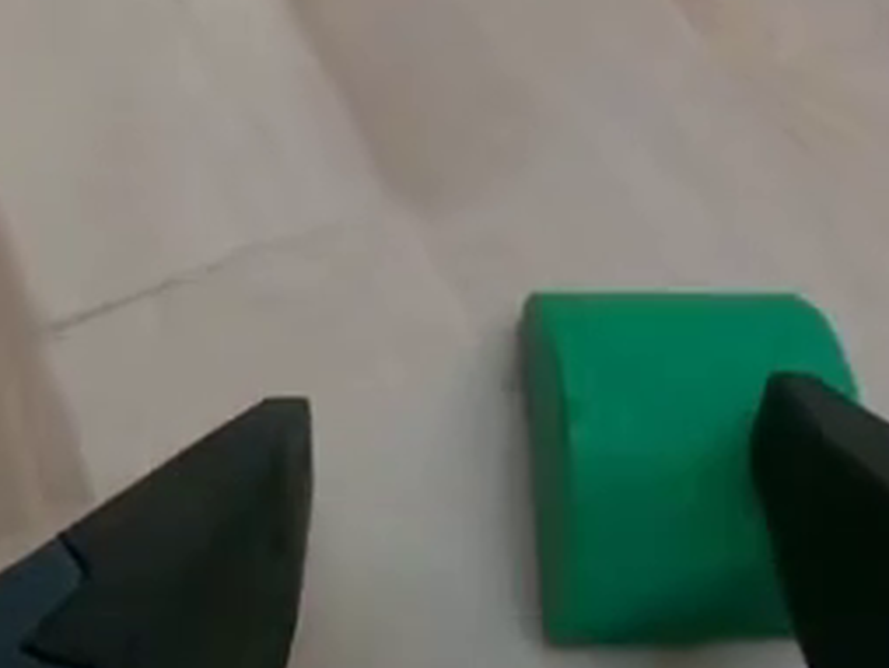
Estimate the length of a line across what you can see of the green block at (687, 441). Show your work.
Actual span ~ 3.4 cm
Opposite edges: (687, 295), (687, 641)
Span in the image = 641 - 295 = 346 px
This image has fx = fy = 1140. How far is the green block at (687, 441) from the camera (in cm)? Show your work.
Depth = focal length * actual span / span in the image = 1140 * 3.4 / 346 = 11.2 cm
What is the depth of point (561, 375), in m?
0.111
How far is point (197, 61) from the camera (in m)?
0.137
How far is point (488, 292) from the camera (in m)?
0.127
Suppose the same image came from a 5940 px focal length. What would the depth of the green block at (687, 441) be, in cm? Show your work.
Depth = focal length * actual span / span in the image = 5940 * 3.4 / 346 = 58.4 cm
